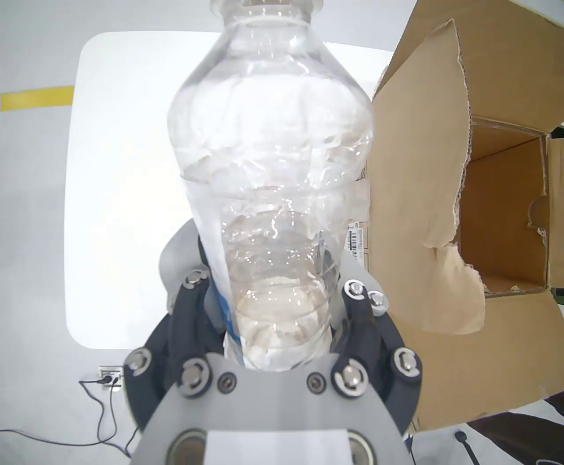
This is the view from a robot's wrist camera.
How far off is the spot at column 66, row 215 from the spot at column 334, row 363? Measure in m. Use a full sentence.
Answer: Between the spot at column 334, row 363 and the spot at column 66, row 215, the distance is 0.494 m.
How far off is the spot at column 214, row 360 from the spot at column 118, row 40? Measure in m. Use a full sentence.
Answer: Between the spot at column 118, row 40 and the spot at column 214, row 360, the distance is 0.578 m.
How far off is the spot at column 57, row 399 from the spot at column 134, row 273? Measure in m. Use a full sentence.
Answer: Between the spot at column 134, row 273 and the spot at column 57, row 399, the distance is 1.159 m.
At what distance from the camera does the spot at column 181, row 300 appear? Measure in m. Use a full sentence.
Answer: The camera is separated from the spot at column 181, row 300 by 0.082 m.
